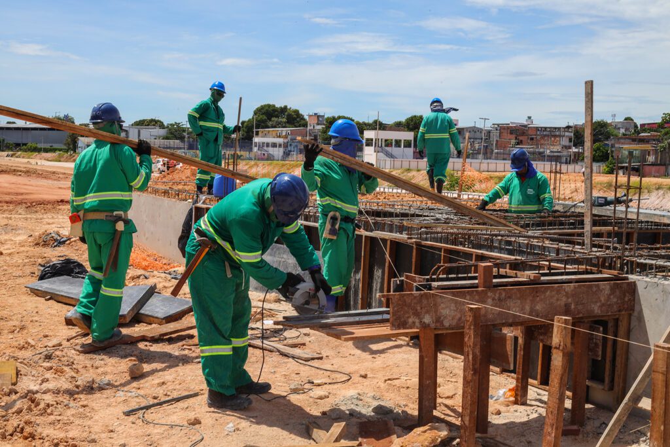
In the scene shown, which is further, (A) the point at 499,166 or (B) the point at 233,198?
(A) the point at 499,166

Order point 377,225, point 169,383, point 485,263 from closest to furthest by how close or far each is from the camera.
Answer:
point 485,263
point 169,383
point 377,225

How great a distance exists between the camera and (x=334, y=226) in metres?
7.75

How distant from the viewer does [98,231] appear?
296 inches

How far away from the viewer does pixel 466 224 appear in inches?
388

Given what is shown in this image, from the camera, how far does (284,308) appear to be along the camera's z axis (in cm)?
1019

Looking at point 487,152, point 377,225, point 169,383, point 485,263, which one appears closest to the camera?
point 485,263

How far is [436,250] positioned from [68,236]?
36.6 feet

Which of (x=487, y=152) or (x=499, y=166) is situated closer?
(x=499, y=166)

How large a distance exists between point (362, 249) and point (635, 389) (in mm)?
5259

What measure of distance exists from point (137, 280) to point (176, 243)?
3025mm

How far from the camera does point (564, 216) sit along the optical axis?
35.7ft

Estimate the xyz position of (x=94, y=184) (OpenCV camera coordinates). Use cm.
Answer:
(-270, -43, 758)

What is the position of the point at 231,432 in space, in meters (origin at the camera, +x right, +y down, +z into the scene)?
(-0.85, 1.73, 5.57)

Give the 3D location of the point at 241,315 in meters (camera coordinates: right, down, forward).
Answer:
(-0.86, 0.85, 6.20)

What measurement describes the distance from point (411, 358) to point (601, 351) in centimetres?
217

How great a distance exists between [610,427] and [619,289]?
1.69 meters

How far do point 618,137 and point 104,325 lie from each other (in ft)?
186

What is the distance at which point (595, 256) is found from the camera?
21.2ft

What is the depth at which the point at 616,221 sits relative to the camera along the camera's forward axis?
10797 mm

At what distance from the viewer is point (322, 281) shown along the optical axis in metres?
5.97

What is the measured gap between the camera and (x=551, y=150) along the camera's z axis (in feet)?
198

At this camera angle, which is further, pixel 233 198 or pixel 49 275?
pixel 49 275
